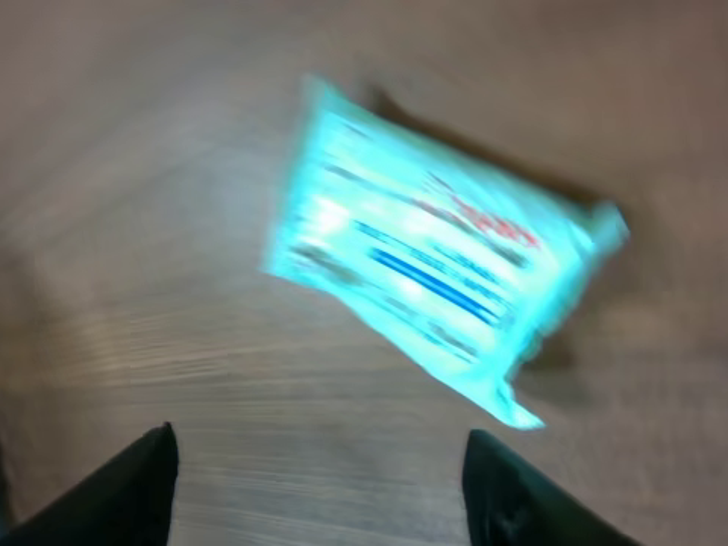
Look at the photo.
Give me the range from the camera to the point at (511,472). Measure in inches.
3.0 in
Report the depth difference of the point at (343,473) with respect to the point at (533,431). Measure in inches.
1.8 in
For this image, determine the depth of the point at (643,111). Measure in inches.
6.3 in
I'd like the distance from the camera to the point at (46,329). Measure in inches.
14.0 in
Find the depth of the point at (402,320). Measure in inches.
7.0 in
